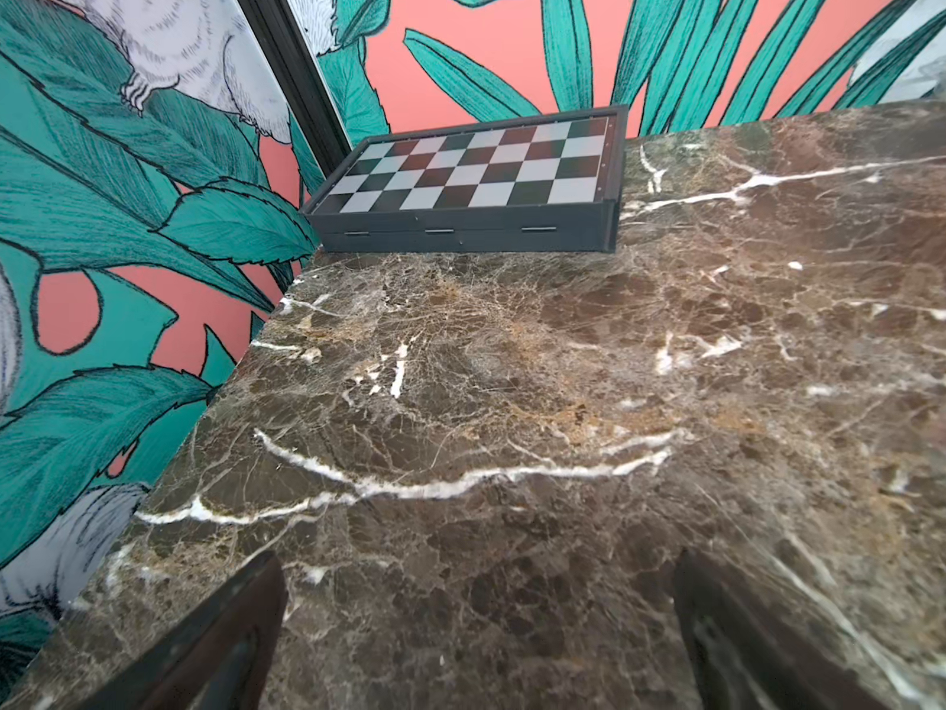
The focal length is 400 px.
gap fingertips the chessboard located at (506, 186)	24 centimetres.
